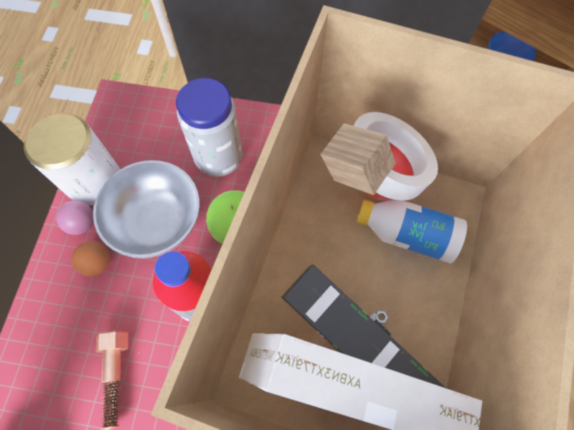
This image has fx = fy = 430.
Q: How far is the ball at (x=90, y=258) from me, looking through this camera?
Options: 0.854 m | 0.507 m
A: 0.507 m
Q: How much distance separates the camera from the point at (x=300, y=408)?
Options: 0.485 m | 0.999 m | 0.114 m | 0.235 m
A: 0.485 m
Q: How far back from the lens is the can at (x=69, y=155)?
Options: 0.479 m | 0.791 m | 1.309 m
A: 0.479 m
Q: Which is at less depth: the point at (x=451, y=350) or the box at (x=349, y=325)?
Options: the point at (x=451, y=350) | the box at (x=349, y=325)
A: the box at (x=349, y=325)
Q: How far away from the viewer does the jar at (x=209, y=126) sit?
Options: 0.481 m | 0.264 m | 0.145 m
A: 0.481 m
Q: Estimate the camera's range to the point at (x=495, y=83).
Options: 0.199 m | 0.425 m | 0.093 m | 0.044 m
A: 0.425 m
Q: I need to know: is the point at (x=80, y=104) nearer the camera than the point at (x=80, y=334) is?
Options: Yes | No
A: No
